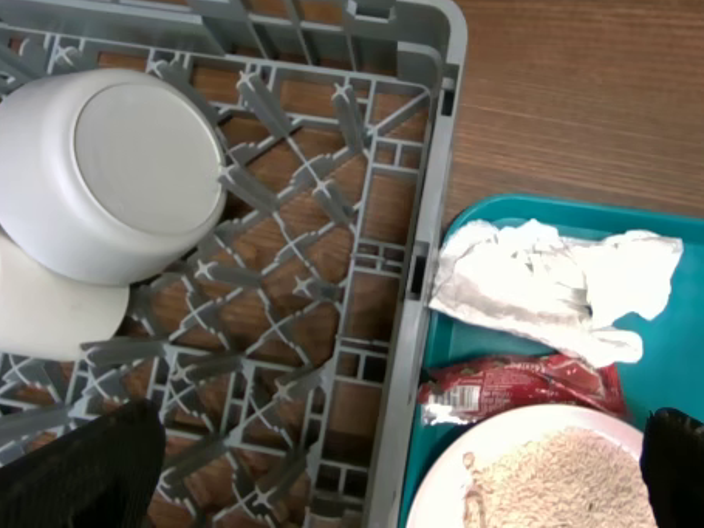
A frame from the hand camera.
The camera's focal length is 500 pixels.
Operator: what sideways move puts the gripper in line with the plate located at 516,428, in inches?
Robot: Right: 2.7 inches.
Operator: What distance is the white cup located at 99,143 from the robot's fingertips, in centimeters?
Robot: 21.9 centimeters.
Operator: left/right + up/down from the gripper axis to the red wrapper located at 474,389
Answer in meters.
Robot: Right: 0.044 meters and down: 0.147 meters.
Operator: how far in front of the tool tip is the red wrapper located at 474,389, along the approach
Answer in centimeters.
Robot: 17.6 centimeters.
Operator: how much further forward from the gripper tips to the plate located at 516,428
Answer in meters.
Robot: 0.162 meters.
